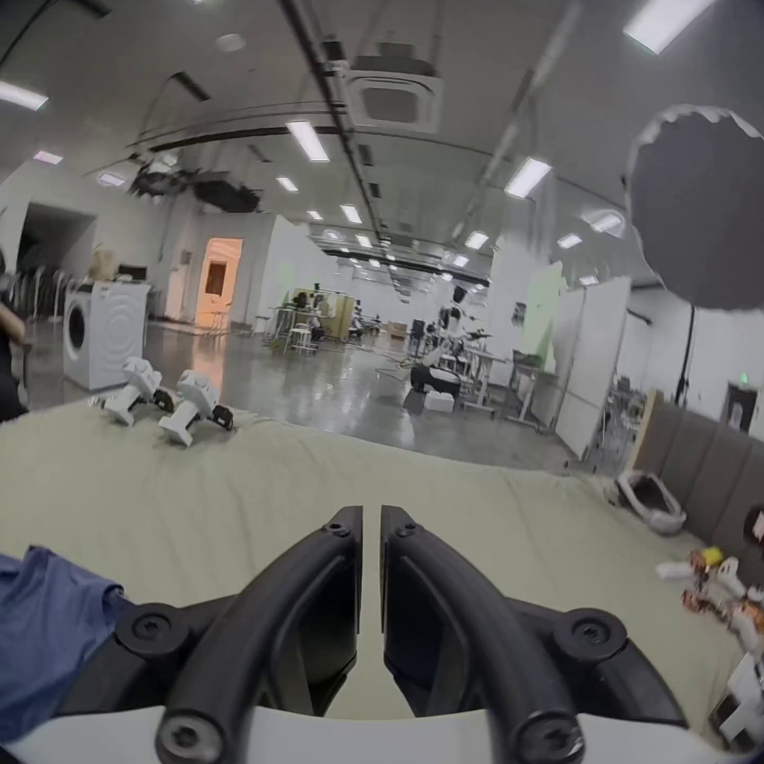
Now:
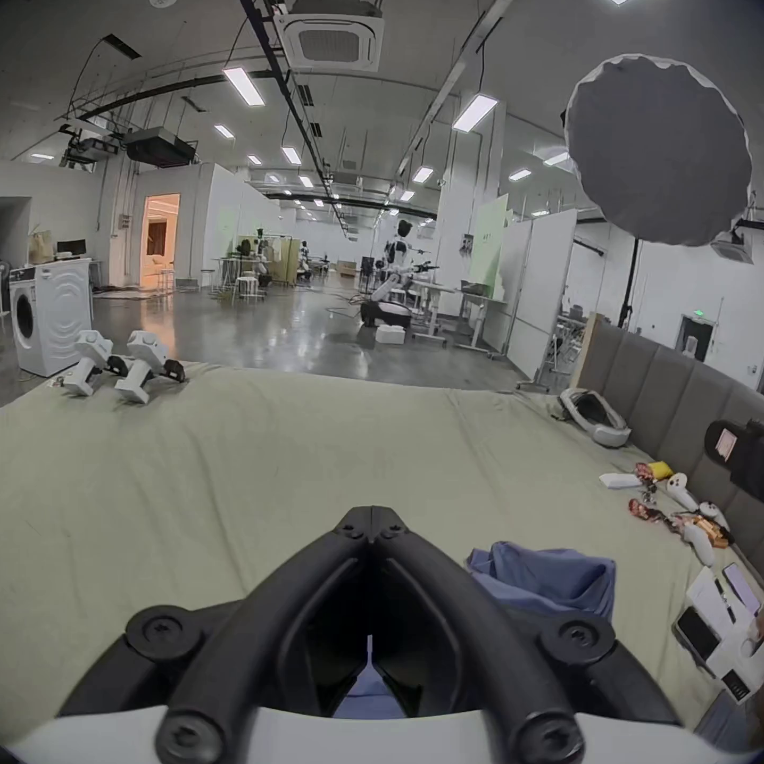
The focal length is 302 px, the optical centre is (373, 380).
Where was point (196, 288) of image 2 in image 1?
[250, 333]
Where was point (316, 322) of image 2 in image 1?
[363, 381]
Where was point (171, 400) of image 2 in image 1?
[216, 449]
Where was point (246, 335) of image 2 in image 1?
[293, 386]
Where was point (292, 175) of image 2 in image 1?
[350, 234]
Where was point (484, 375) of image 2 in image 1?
[533, 450]
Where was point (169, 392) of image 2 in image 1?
[215, 439]
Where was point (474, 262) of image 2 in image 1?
[526, 332]
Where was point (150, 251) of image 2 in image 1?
[209, 290]
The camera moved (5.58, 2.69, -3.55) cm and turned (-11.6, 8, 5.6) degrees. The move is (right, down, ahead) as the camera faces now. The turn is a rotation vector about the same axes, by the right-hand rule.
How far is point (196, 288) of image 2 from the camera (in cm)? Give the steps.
In image 1: (250, 333)
Lens distortion: too large to triangulate
Depth ≈ 578.3 cm
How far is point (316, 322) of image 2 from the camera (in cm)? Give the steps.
In image 1: (363, 381)
Lens distortion: small
Without the rotation = (363, 381) rotated by (11.6, -8, -5.6) degrees = (317, 322)
Parallax in x = 317 - 316 = 1 px, too small to triangulate
Depth ≈ 420.4 cm
